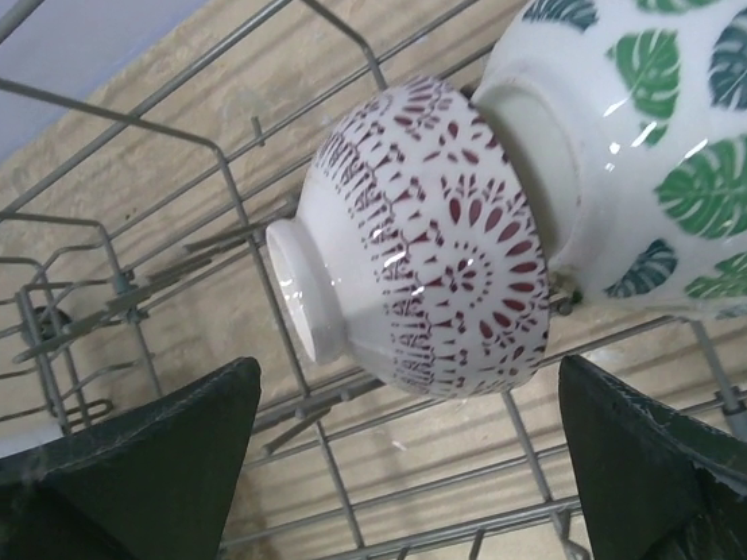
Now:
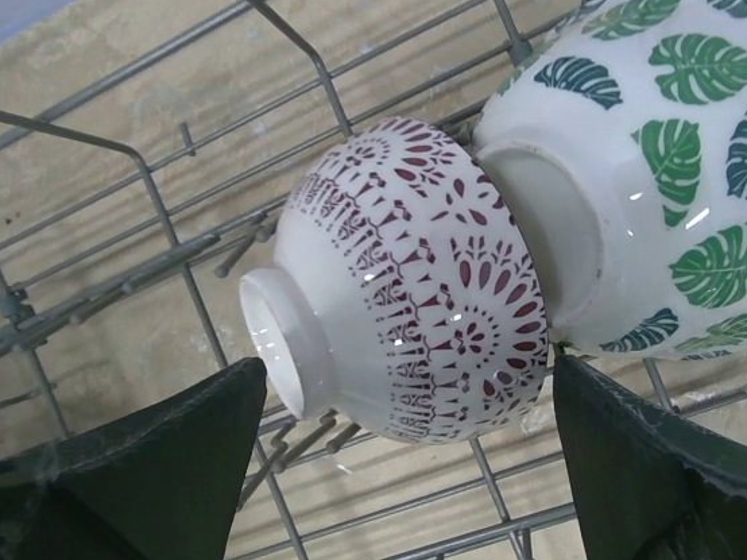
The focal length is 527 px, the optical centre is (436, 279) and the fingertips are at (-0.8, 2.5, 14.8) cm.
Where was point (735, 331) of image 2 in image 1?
out of view
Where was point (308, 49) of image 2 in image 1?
[354, 36]
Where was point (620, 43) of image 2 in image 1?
out of view
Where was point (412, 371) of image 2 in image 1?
[407, 309]
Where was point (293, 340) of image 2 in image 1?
[303, 285]
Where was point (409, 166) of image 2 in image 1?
[408, 113]
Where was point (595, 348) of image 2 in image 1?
[599, 295]
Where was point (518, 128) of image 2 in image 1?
[507, 67]
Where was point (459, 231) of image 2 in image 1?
[449, 170]
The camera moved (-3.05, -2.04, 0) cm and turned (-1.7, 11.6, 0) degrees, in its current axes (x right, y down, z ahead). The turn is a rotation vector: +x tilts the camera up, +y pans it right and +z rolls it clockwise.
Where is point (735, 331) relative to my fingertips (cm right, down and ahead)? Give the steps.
Same point in image 1: out of view, so can't triangulate
Depth ≈ 14.6 cm
Right of the camera = (x - centre x) · depth / focal length = (735 - 436) · 14.6 / 527 = 8.3 cm
Down from the camera = (y - centre y) · depth / focal length = (331 - 279) · 14.6 / 527 = 1.4 cm
Offset = (right, down, depth) - fingertips = (8.3, 1.4, 14.6) - (-0.8, 2.5, 14.8) = (9.1, -1.1, -0.2) cm
Would the fingertips close on that exact spot? no
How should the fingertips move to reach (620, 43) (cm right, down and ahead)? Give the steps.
Same point in image 1: out of view, so can't triangulate
Depth ≈ 12.8 cm
Right of the camera = (x - centre x) · depth / focal length = (620 - 436) · 12.8 / 527 = 4.5 cm
Down from the camera = (y - centre y) · depth / focal length = (43 - 279) · 12.8 / 527 = -5.7 cm
Offset = (right, down, depth) - fingertips = (4.5, -5.7, 12.8) - (-0.8, 2.5, 14.8) = (5.3, -8.2, -2.0) cm
Would the fingertips close on that exact spot? no
